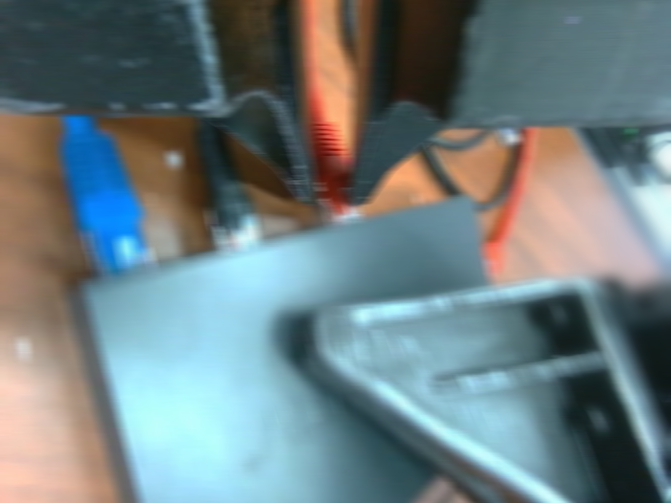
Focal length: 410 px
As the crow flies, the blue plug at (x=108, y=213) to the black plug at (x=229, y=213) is 3.1cm.
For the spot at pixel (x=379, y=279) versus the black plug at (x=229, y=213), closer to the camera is the black plug at (x=229, y=213).
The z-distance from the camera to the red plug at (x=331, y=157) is 14.2cm.
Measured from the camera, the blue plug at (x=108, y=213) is 9.5cm away.
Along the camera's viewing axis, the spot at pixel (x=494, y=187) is 25.2cm out.
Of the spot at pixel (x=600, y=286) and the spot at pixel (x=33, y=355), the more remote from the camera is the spot at pixel (x=600, y=286).
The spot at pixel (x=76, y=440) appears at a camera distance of 9.9cm.
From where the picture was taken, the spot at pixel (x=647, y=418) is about 10.6cm away.
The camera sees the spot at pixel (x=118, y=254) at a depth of 9.5cm.
